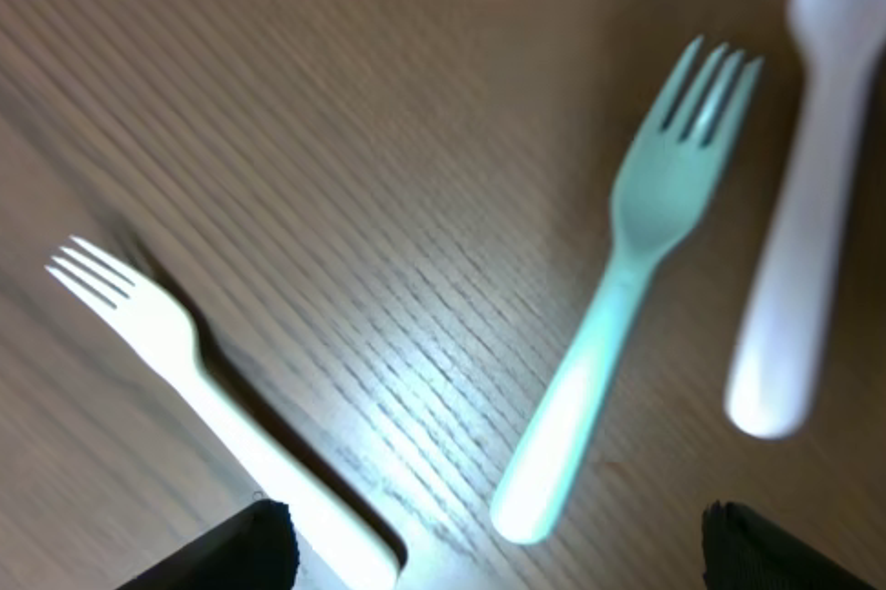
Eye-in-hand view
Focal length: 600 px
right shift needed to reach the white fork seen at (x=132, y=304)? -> No
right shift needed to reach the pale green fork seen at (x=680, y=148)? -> Yes
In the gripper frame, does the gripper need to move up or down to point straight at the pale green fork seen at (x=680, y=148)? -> To aim directly at the pale green fork seen at (x=680, y=148), the end effector must shift, in its own frame, up.
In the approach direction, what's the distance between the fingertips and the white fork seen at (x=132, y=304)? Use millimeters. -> 121 mm.
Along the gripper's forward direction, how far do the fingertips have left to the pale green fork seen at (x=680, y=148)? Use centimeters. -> The pale green fork seen at (x=680, y=148) is 9.9 cm ahead.
